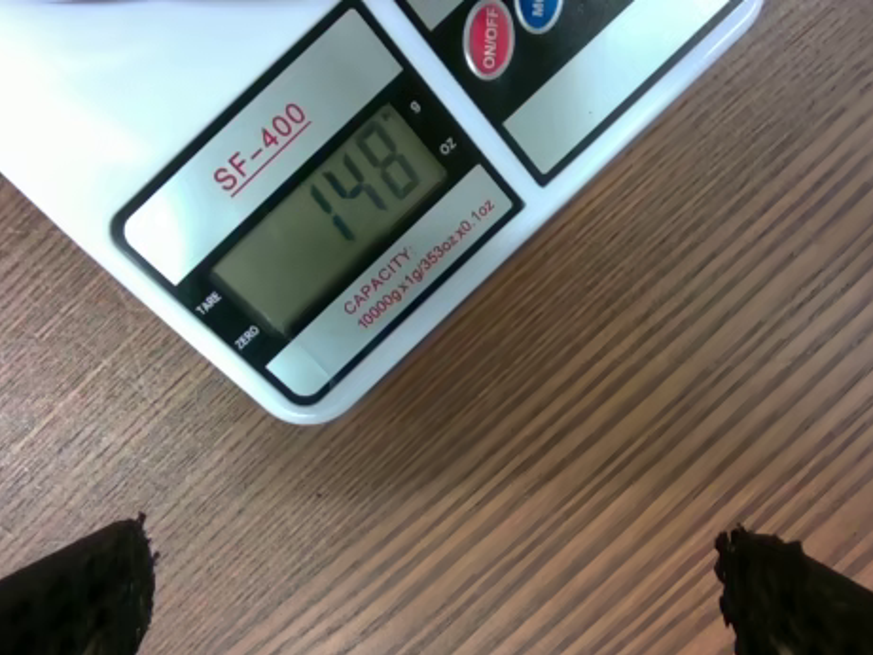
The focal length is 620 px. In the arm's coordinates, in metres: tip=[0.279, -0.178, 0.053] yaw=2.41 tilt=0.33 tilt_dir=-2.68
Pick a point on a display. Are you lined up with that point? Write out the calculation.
Display: at (356, 197)
Going straight down, the gripper lands at: (417, 433)
Error right in the picture ≈ -0.015 m
Error up in the picture ≈ 0.058 m
Picture right, in the arm's axes = (cos(yaw), sin(yaw)) = (cos(2.41), sin(2.41)) = (-0.744, 0.668)
Picture up, in the arm's axes = (-sin(yaw), cos(yaw)) = (-0.668, -0.744)
Move = error right × picture right + error up × picture up = -0.015 × (-0.744, 0.668) + 0.058 × (-0.668, -0.744) = (-0.028, -0.053) m
Goal = tip + move = (0.279, -0.178) + (-0.028, -0.053) = (0.251, -0.231) m
Distance to move = √((-0.028)² + (-0.053)²) = 0.060 m
Lined up (within 0.02 m)? 0.060 ≥ 0.02, so no
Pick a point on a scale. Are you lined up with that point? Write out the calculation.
Scale: at (302, 158)
Going straight down, the gripper lands at: (417, 433)
Error right in the picture ≈ -0.025 m
Error up in the picture ≈ 0.066 m
Picture right, in the arm's axes = (cos(yaw), sin(yaw)) = (cos(2.41), sin(2.41)) = (-0.744, 0.668)
Picture up, in the arm's axes = (-sin(yaw), cos(yaw)) = (-0.668, -0.744)
Move = error right × picture right + error up × picture up = -0.025 × (-0.744, 0.668) + 0.066 × (-0.668, -0.744) = (-0.025, -0.066) m
Goal = tip + move = (0.279, -0.178) + (-0.025, -0.066) = (0.254, -0.244) m
Distance to move = √((-0.025)² + (-0.066)²) = 0.071 m
Lined up (within 0.02 m)? 0.071 ≥ 0.02, so no
